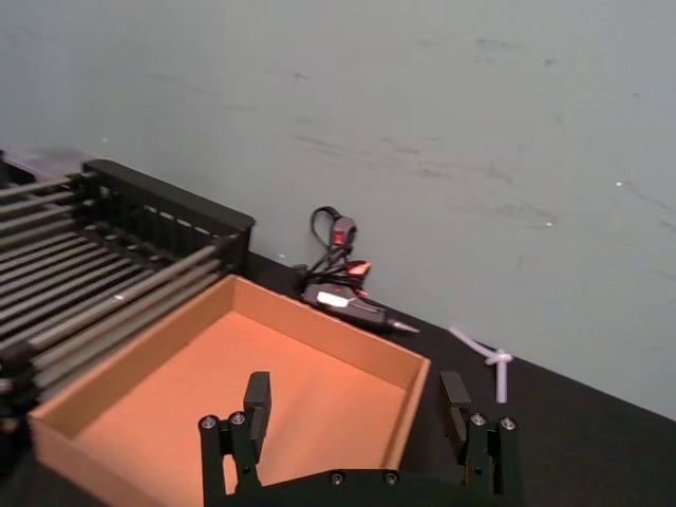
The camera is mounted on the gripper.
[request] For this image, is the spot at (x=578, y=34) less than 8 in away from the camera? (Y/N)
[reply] N
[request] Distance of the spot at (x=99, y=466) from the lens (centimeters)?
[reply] About 22.3 cm
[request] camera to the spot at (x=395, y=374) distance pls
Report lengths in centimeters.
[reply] About 36.6 cm
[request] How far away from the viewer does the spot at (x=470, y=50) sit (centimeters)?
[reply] About 35.2 cm
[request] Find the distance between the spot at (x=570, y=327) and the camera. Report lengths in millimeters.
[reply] About 409 mm
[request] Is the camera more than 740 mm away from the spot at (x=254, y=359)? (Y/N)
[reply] N
